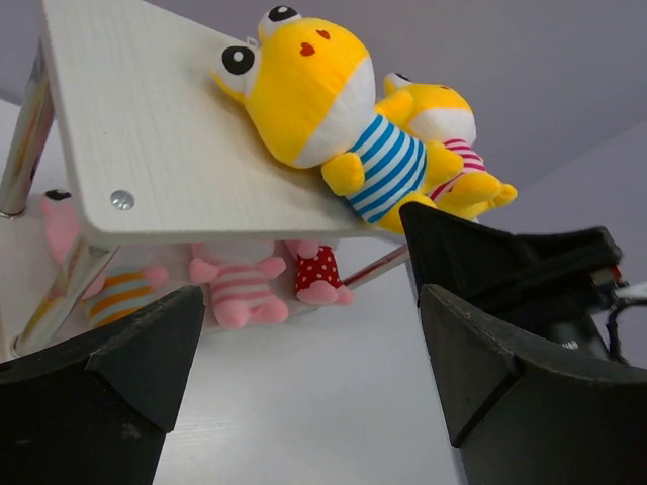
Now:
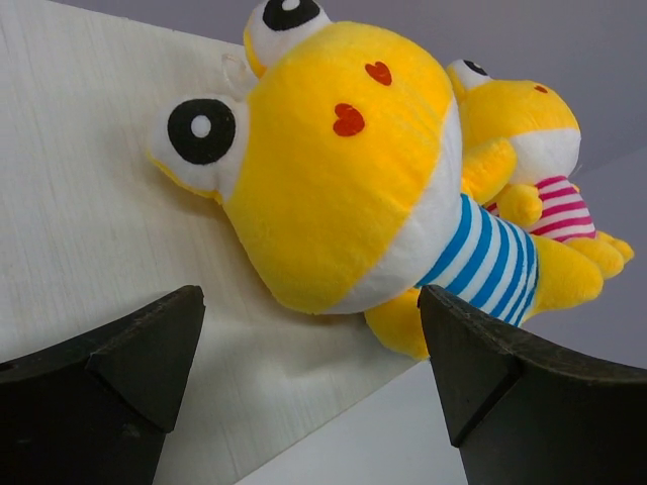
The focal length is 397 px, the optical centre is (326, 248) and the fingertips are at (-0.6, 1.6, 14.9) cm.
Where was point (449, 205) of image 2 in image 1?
[361, 101]
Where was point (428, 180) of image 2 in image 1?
[346, 80]
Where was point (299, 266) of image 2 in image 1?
[283, 124]
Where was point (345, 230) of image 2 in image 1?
[305, 102]
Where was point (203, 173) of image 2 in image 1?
[237, 79]
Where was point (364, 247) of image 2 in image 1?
[315, 110]
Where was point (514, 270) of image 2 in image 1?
[407, 150]
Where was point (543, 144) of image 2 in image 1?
[445, 116]
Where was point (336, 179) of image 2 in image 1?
[301, 76]
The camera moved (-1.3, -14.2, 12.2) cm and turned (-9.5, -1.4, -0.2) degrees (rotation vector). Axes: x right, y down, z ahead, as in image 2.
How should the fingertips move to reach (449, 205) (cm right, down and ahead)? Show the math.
Match in image 1: (361, 101)
Lens distortion: small
Corrected for the turn = (361, 101) rotated by (9.5, 1.4, 0.2) degrees = (375, 20)
Disparity in y = 20 − 205 = -185 px
Pixels from centre = 20 − 248 = -228 px
Depth = (focal length × move down − pixels from centre × move ahead) / disparity = (397 × (-14.2) − (-228) × 12.2) / (-185) = (-5637.4 − (-2781.6)) / (-185) = -2855.8 / (-185) = 15.4 cm
Right of the camera = (x − centre x) × depth / focal length = (449 − 326) × 15.4 / 397 = 4.8 cm
Down from the camera = (y − centre y) × depth / focal length = (205 − 248) × 15.4 / 397 = -1.7 cm
Offset = (right, down, depth) − fingertips = (4.8, -1.7, 15.4) − (-0.6, 1.6, 14.9) = (5.4, -3.3, 0.5) cm
Is that point where the fingertips would close? no
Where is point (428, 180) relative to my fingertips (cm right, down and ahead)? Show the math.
Match in image 1: (346, 80)
Lens distortion: small
Corrected for the turn = (346, 80) rotated by (9.5, 1.4, 0.2) degrees = (359, -5)
Disparity in y = -5 − 180 = -185 px
Pixels from centre = -5 − 248 = -253 px
Depth = (focal length × move down − pixels from centre × move ahead) / disparity = (397 × (-14.2) − (-253) × 12.2) / (-185) = (-5637.4 − (-3086.6)) / (-185) = -2550.8 / (-185) = 13.8 cm
Right of the camera = (x − centre x) × depth / focal length = (428 − 326) × 13.8 / 397 = 3.5 cm
Down from the camera = (y − centre y) × depth / focal length = (180 − 248) × 13.8 / 397 = -2.4 cm
Offset = (right, down, depth) − fingertips = (3.5, -2.4, 13.8) − (-0.6, 1.6, 14.9) = (4.1, -4.0, -1.1) cm
Is that point where the fingertips would close? no
